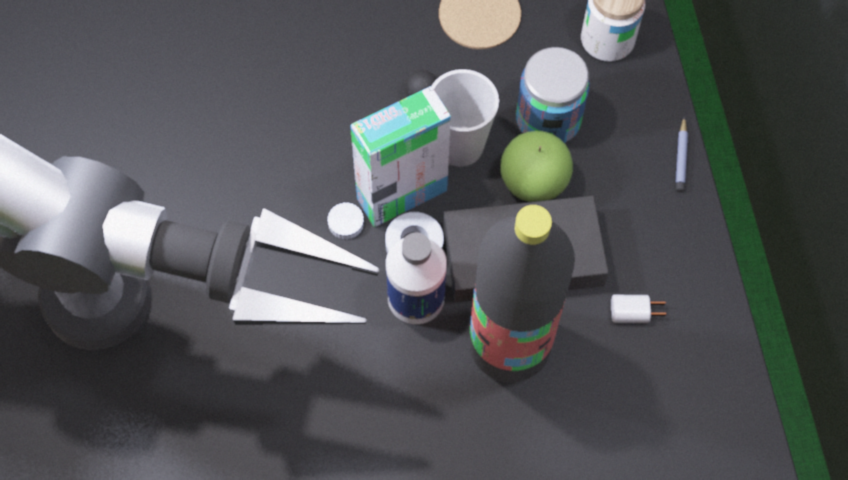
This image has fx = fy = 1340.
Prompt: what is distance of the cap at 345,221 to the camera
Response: 1.5 m.

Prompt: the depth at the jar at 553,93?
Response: 1.4 m.

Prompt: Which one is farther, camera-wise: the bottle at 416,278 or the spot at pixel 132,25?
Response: The spot at pixel 132,25.

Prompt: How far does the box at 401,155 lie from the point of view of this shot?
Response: 1.4 m.

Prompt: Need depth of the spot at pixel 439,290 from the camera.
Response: 1.4 m.

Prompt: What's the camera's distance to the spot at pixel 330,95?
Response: 1.6 m.

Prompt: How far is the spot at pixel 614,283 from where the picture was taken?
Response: 1.5 m.

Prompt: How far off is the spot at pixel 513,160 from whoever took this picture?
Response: 1.5 m.

